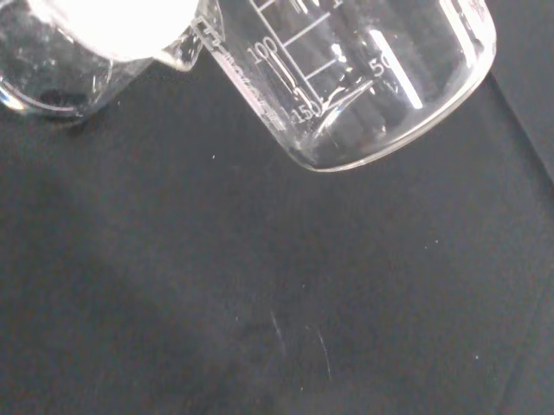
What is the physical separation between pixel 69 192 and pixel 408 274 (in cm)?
24.0

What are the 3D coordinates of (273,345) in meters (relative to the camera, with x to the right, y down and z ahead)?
(-0.004, 0.079, 0.302)

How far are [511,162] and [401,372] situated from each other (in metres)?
0.239

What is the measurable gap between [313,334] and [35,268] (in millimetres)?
163

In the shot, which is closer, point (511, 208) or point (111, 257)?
point (111, 257)

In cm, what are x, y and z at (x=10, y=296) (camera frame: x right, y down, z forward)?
(-11.3, 3.8, 22.5)

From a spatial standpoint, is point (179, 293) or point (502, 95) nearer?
point (179, 293)

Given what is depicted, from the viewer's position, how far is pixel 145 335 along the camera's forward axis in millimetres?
258

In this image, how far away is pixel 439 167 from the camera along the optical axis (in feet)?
1.389

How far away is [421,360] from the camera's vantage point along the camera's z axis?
378mm

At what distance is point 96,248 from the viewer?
25.0 centimetres

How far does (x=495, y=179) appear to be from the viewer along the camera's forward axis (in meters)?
0.471

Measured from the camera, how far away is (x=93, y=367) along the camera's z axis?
24.1cm

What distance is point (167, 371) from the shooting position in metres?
0.262

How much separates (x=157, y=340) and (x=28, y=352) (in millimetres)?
58

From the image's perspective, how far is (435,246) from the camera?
0.406m

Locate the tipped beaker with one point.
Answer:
(363, 78)
